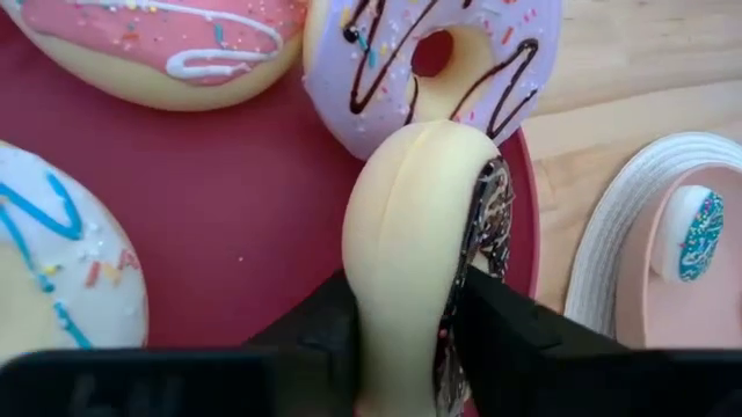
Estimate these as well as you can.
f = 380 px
Within the frame, could more equal-width items be lined up side by side to the left of the pink white-swirled donut seen at column 227, row 35 than to its right?

no

For a vector drawn from the pink white-swirled donut seen at column 227, row 35 to the white donut seen at column 431, row 197 in image coordinates, does its horizontal component point left or right?

right

